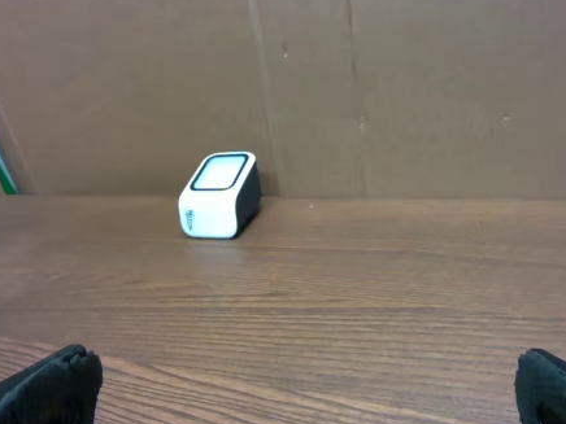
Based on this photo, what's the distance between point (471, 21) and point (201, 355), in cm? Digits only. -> 48.2
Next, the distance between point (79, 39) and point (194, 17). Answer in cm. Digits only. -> 24.2
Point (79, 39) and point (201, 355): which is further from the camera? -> point (79, 39)
